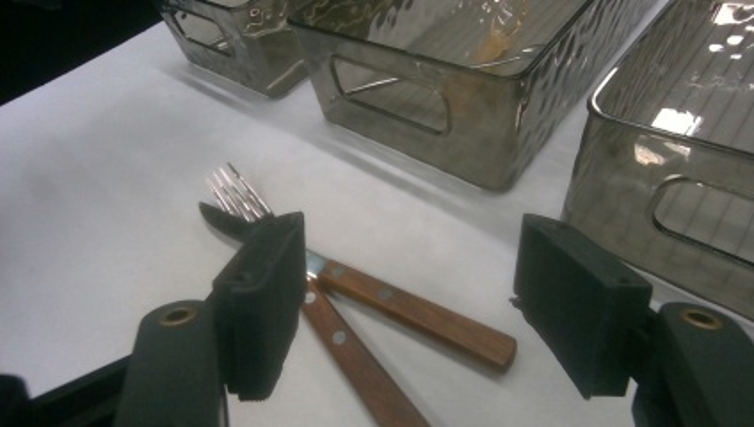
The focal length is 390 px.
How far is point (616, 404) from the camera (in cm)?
14.8
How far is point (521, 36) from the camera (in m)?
0.31
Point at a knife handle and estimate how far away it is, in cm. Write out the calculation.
Position in the image: (418, 319)
Edges: (323, 270), (512, 357)
Apparent size = sqrt((512 - 323)^2 + (357 - 270)^2) = 208 px
Real size: about 9.5 cm
Depth = focal length * real size / apparent size = 390 * 9.5 / 208 = 17.8 cm
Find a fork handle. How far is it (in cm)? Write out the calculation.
Position in the image: (356, 356)
Edges: (344, 374), (370, 353)
Apparent size = sqrt((370 - 344)^2 + (374 - 353)^2) = 33 px
Real size: about 1.4 cm
Depth = focal length * real size / apparent size = 390 * 1.4 / 33 = 16.5 cm
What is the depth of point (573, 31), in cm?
18.2
